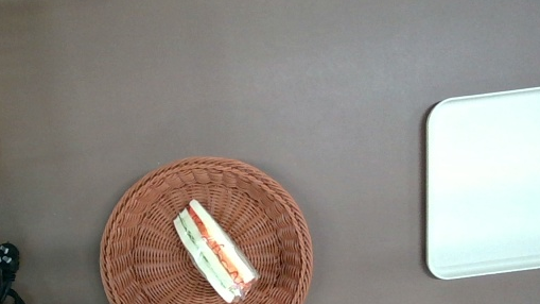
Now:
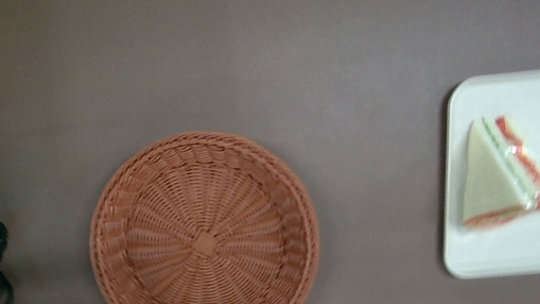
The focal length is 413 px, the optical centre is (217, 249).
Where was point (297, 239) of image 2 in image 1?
[292, 251]
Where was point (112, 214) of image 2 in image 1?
[120, 234]
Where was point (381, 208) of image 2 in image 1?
[368, 219]
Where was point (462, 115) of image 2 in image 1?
[439, 131]
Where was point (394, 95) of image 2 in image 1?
[377, 115]
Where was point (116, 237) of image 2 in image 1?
[123, 255]
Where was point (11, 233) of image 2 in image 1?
[22, 254]
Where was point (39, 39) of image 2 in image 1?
[44, 72]
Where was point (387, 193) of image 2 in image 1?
[374, 205]
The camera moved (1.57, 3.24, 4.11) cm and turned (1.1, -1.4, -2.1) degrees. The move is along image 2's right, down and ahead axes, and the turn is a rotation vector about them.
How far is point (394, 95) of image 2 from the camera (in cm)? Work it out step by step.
In image 1: (377, 115)
Lens distortion: small
Without the rotation = (377, 115) rotated by (-1.1, 1.4, 2.1) degrees = (392, 129)
Shift in y = 129 - 95 = 34 px
Pixels from centre = 129 - 249 = -120 px
Depth = (focal length * move down - pixels from centre * move ahead) / shift = (413 * 3.24 - (-120) * 4.11) / 34 = (1338.12 - (-493.2)) / 34 = 1831.32 / 34 = 53.9 cm
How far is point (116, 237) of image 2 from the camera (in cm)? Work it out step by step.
In image 1: (123, 255)
Lens distortion: small
Without the rotation = (123, 255) rotated by (-1.1, 1.4, 2.1) degrees = (133, 260)
Shift in y = 260 - 237 = 23 px
Pixels from centre = 260 - 249 = 11 px
Depth = (focal length * move down - pixels from centre * move ahead) / shift = (413 * 3.24 - 11 * 4.11) / 23 = (1338.12 - 45.21) / 23 = 1292.91 / 23 = 56.2 cm
